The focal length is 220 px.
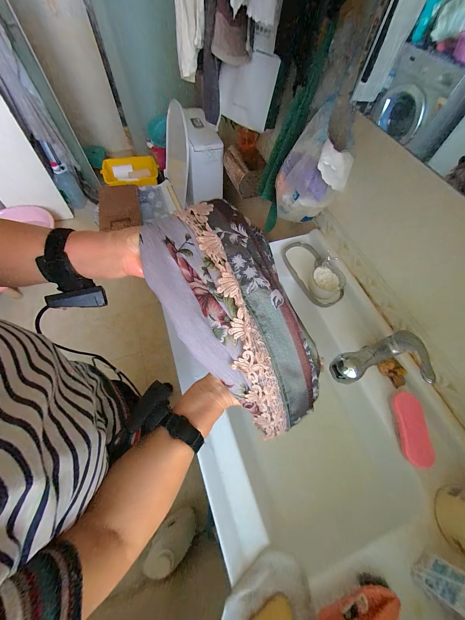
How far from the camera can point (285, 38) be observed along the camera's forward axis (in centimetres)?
50.9

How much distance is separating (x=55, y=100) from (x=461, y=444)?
234.4 cm

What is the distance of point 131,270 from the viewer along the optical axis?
31.8cm

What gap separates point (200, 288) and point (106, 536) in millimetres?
274

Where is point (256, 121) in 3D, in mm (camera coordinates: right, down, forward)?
(77, -604, 699)

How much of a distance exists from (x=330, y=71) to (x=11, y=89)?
1.774m

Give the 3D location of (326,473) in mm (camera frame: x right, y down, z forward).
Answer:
(215, 373, 497)

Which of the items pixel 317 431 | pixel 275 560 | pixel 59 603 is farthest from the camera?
pixel 317 431

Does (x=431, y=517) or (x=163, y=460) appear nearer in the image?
(x=163, y=460)

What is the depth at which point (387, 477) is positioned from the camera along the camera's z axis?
450 mm

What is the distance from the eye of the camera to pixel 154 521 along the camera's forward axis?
245 mm

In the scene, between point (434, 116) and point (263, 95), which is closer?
point (263, 95)

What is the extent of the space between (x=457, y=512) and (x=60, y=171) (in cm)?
246.9

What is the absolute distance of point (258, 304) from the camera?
0.975 feet

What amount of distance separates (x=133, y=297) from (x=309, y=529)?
1413 mm

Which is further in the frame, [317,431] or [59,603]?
[317,431]

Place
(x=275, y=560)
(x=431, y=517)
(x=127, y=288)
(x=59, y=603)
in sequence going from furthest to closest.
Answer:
(x=127, y=288)
(x=431, y=517)
(x=275, y=560)
(x=59, y=603)

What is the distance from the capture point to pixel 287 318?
1.009ft

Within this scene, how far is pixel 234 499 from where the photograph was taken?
39.7 cm

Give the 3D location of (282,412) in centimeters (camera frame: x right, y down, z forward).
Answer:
(8.2, 16.7, 35.6)

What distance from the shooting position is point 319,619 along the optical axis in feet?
1.053

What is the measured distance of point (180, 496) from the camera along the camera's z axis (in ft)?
3.272

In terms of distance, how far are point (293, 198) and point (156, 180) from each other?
111.7cm
